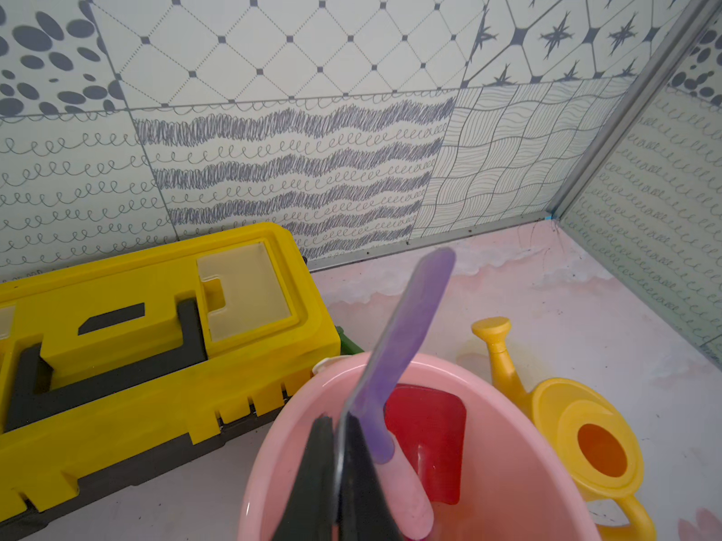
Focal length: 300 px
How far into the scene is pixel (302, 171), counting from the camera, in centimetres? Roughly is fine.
approx. 42 centimeters
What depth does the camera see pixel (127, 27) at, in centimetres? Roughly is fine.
approx. 25 centimeters
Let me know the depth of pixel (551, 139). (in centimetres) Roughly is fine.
approx. 60 centimeters
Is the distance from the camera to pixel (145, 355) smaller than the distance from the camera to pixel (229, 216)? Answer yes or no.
yes
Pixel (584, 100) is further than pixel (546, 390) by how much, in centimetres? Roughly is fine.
approx. 24 centimeters
